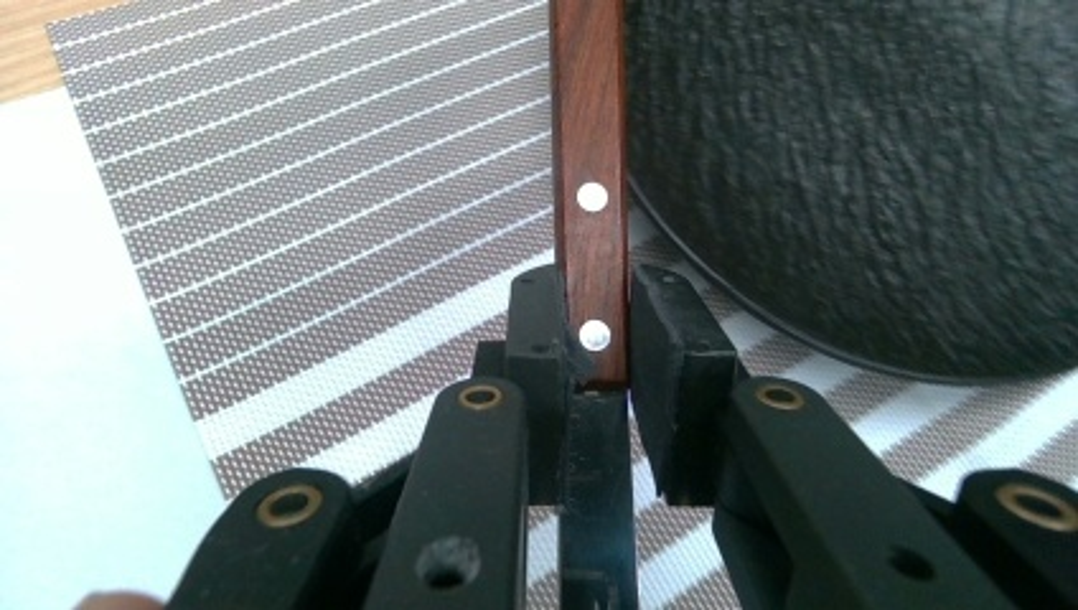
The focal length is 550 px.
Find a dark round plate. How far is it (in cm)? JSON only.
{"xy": [855, 128], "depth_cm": 18.8}
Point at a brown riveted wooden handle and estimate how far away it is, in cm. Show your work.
Pixel: (593, 169)
Edges: (555, 194), (623, 193)
Span in the image = √((623 - 555)² + (194 - 193)²) = 68 px
True span ≈ 1.2 cm
Depth = focal length · true span / span in the image = 550 · 1.2 / 68 = 9.7 cm
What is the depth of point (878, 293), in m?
0.16
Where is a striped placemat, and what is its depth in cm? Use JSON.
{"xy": [319, 133], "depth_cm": 17.8}
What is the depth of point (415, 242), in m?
0.17
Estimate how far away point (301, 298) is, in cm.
16.1
